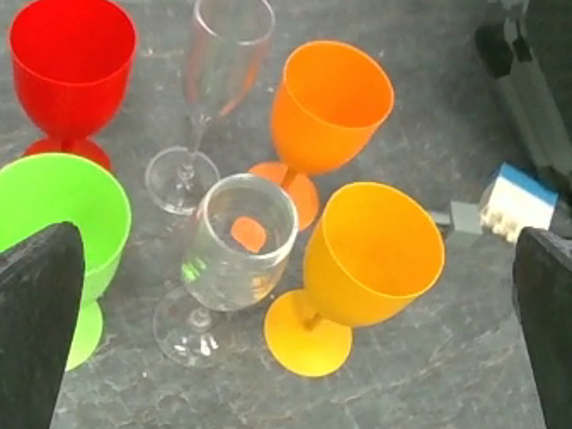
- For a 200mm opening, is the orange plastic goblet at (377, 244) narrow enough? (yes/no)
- yes
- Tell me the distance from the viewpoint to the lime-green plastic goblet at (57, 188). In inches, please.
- 17.9in
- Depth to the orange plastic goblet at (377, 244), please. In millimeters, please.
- 522mm
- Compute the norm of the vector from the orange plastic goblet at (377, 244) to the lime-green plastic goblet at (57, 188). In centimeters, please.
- 21.9cm
